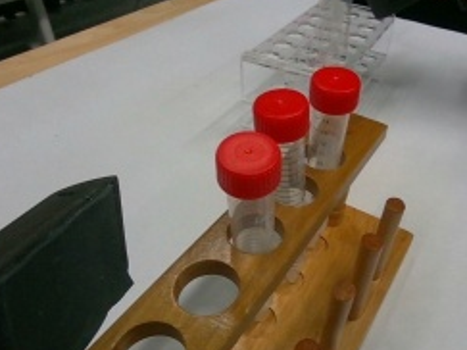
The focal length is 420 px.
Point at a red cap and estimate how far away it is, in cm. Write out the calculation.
Pixel: (248, 154)
Edge pixels: (247, 131), (247, 199)
Apparent size = 199 - 131 = 68 px
Real size ≈ 2.2 cm
Distance from the camera = focal length * real size / apparent size = 420 * 2.2 / 68 = 13.6 cm
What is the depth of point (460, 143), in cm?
37.0
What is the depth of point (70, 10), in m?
2.141
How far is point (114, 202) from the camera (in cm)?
8.3
